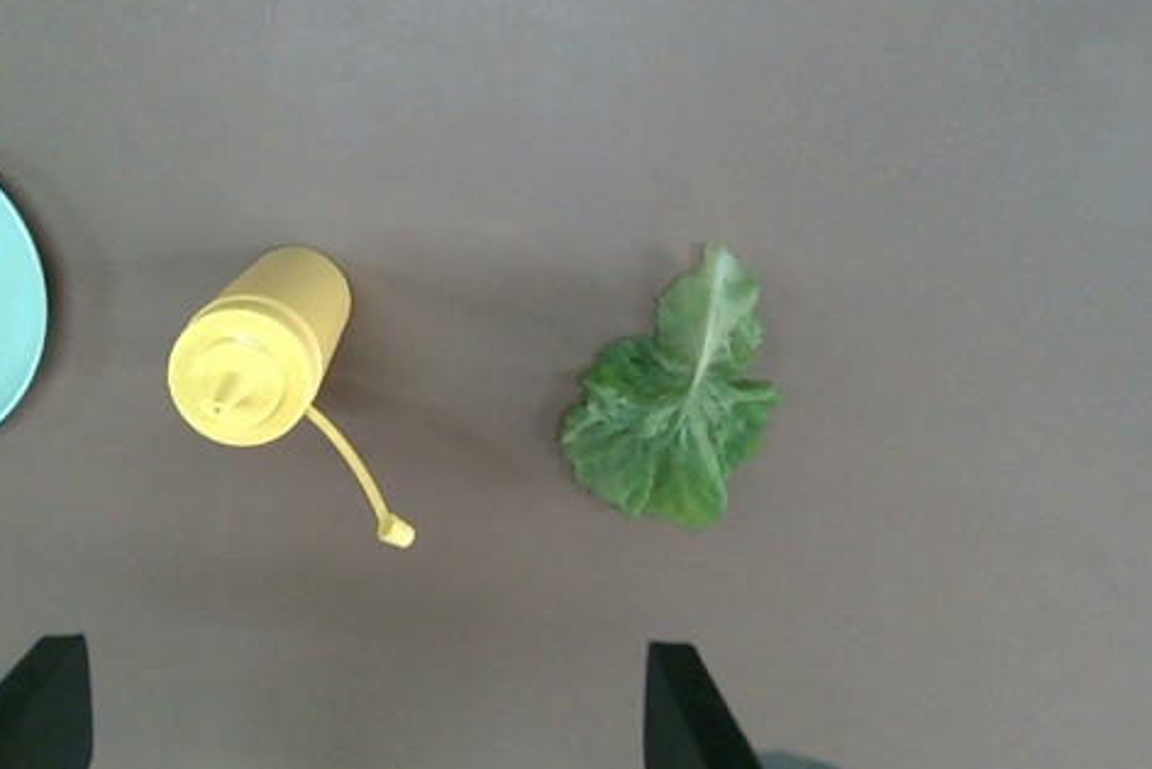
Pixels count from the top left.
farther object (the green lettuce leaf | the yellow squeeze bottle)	the green lettuce leaf
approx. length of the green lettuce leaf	0.16 m
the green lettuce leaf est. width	0.11 m
